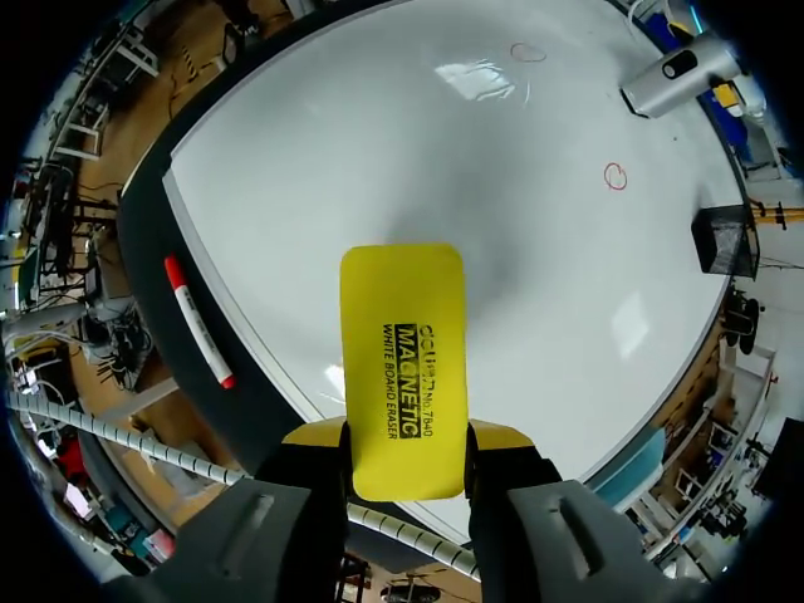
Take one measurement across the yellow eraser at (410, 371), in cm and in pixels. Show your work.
Actual span: about 4.1 cm
Opposite edges: (346, 374), (465, 370)
Span in the image = sqrt((465 - 346)^2 + (374 - 370)^2) = 119 px
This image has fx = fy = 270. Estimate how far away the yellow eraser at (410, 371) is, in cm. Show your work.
Distance from the camera = focal length * actual span / span in the image = 270 * 4.1 / 119 = 9.3 cm
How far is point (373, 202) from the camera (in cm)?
17.8
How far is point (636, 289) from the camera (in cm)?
18.6
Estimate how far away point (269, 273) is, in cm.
18.4
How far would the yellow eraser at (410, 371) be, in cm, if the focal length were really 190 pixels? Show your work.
Distance from the camera = focal length * actual span / span in the image = 190 * 4.1 / 119 = 6.5 cm
